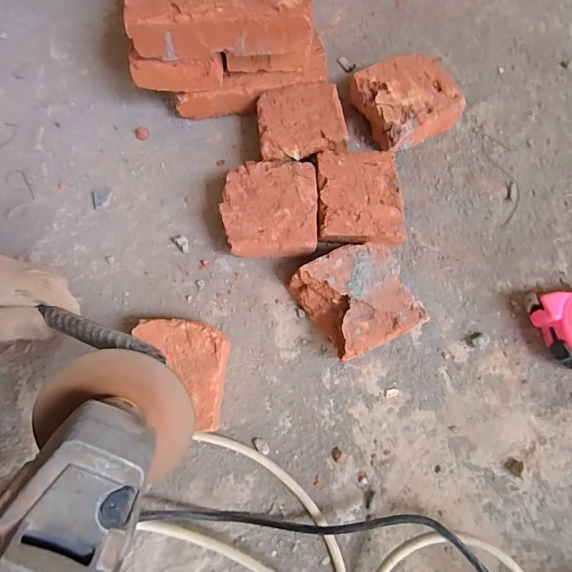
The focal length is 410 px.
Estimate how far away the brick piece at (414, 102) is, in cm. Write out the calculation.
Opposite edges: (361, 115), (449, 73)
Actual size ~ 12.3 cm
Size in the image = sqrt((449 - 361)**2 + (115 - 73)**2) = 98 px
Depth = focal length * actual size / size in the image = 410 * 12.3 / 98 = 51.5 cm
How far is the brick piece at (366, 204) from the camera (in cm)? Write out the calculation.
Opposite edges: (360, 152), (360, 242)
Actual size ~ 10.6 cm
Size in the image = 242 - 152 = 90 px
Depth = focal length * actual size / size in the image = 410 * 10.6 / 90 = 48.3 cm
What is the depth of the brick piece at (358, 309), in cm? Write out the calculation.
Opposite edges: (304, 312), (398, 262)
Actual size ~ 11.5 cm
Size in the image = sqrt((398 - 304)**2 + (312 - 262)**2) = 106 px
Depth = focal length * actual size / size in the image = 410 * 11.5 / 106 = 44.5 cm
